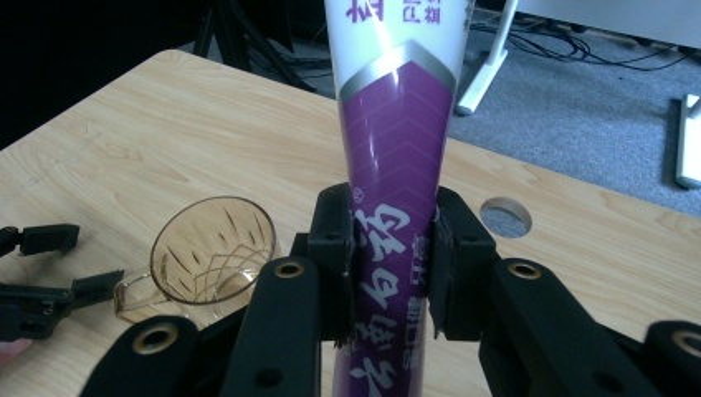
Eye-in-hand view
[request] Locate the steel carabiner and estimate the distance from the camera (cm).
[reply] I can't tell, because I don't see any steel carabiner.
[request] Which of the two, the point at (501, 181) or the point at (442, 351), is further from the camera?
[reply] The point at (501, 181) is the more distant one.
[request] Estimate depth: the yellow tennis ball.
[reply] I don't see the yellow tennis ball anywhere in the frame.
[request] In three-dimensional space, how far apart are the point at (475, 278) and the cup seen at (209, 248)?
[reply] About 24.1 cm apart.
